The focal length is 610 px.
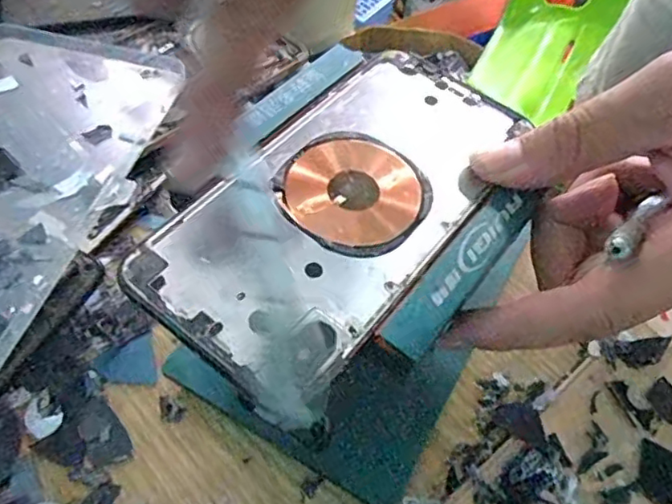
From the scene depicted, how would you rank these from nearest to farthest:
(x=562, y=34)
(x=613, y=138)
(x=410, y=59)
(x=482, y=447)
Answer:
1. (x=613, y=138)
2. (x=482, y=447)
3. (x=410, y=59)
4. (x=562, y=34)

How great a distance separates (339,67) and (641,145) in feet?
0.386

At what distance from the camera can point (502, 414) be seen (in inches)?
9.49

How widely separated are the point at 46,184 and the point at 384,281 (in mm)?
145

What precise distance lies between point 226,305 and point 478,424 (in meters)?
0.116

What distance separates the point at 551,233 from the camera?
9.00 inches

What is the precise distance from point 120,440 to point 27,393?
0.041 meters

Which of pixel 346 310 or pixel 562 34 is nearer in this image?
pixel 346 310

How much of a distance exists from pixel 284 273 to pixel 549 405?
0.411 feet

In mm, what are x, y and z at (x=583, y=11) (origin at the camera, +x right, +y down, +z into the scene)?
(377, -367, 928)

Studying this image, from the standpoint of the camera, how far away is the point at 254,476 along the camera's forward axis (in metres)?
0.223

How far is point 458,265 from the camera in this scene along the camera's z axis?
0.201m

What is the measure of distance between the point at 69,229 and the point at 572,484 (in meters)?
0.209

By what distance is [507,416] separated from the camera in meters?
0.241

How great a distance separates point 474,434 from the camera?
23.7cm

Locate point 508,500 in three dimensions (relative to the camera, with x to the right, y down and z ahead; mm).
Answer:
(62, 89, 218)

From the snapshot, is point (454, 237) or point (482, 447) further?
point (482, 447)

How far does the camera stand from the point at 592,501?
221 millimetres

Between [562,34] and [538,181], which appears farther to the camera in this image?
[562,34]

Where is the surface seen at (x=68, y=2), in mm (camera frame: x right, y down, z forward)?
(-151, -141, 344)

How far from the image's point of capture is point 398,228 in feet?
0.680

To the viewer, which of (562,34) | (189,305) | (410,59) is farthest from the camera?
(562,34)

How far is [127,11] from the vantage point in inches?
13.64
